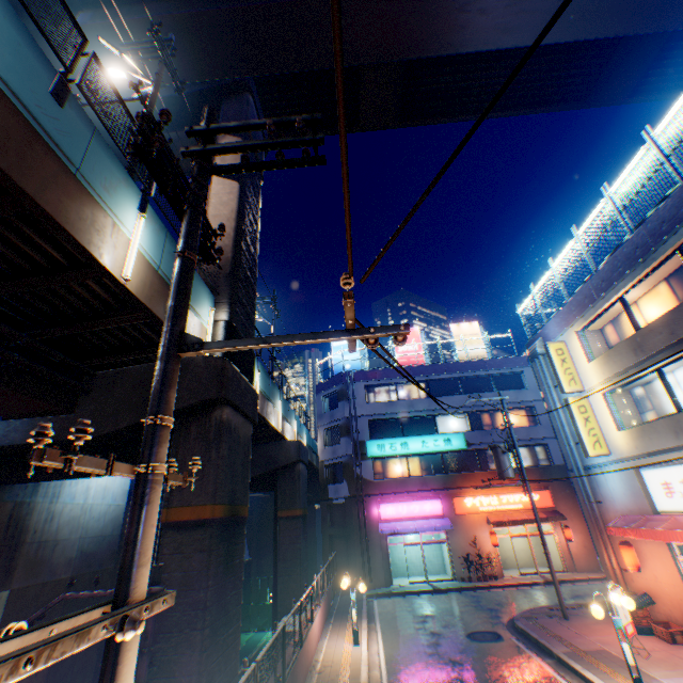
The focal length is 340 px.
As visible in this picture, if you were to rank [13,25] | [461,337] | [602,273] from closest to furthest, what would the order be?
[13,25], [602,273], [461,337]

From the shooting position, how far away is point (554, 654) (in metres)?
11.4

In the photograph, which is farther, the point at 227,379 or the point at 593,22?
the point at 593,22

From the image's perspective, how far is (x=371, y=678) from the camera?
11.0m

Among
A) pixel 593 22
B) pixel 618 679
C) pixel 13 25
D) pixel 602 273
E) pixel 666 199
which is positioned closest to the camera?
pixel 13 25

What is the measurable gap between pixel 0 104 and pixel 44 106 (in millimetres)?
846

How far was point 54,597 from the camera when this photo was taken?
14.6m

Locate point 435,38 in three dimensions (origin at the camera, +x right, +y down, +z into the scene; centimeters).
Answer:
(446, -1429, 1612)

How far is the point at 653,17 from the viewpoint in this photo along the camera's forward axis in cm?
1600

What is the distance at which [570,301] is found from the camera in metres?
15.9

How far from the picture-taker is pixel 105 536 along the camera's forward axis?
58.1 ft

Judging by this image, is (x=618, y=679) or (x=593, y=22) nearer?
(x=618, y=679)

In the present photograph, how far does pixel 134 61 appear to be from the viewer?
1195 cm

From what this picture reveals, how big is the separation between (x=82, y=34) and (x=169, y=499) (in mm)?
10481

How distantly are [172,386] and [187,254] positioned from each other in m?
1.48

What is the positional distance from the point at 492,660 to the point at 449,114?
87.3 feet

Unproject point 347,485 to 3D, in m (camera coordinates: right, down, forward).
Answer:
(0.45, 11.04, 26.27)

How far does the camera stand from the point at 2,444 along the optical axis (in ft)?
31.6

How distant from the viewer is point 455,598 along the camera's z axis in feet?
64.6

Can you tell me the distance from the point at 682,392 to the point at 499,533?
20.0 metres

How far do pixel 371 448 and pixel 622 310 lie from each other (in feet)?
62.0

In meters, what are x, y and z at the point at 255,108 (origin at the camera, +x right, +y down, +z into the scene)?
(-4.71, -12.77, 18.70)

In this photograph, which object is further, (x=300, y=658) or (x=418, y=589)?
(x=418, y=589)
